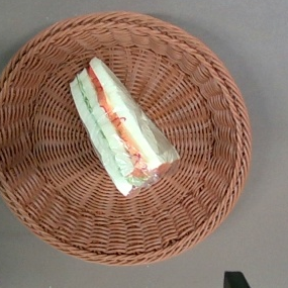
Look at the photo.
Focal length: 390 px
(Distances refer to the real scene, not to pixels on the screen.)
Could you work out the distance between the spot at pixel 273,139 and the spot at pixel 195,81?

Around 4.9 inches.

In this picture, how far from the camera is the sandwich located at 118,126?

That's 15.1 inches.

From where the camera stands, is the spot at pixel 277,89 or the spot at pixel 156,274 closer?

The nearer one is the spot at pixel 277,89.

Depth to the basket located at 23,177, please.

Around 18.8 inches.

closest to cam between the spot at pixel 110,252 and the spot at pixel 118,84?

Looks like the spot at pixel 118,84.

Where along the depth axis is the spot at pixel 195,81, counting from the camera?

Around 17.5 inches.

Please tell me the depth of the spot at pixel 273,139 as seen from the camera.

Looks like 18.7 inches.

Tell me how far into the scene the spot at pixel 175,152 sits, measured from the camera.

The camera is 16.0 inches from the spot at pixel 175,152.

